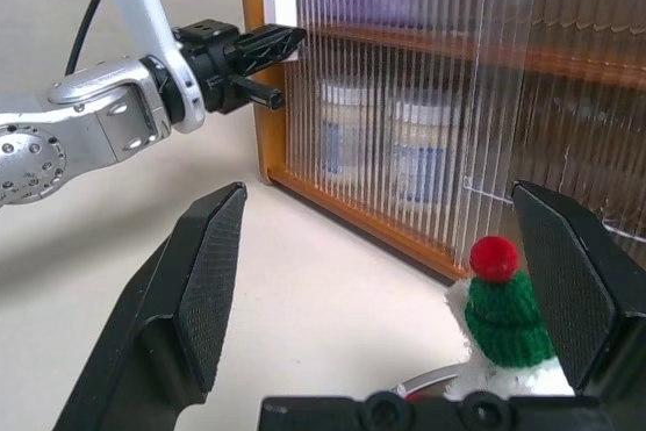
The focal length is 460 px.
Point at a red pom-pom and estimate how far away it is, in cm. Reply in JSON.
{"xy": [494, 258], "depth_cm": 13.8}
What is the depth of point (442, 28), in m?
0.262
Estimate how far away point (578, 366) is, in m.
0.076
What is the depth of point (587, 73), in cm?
21.1
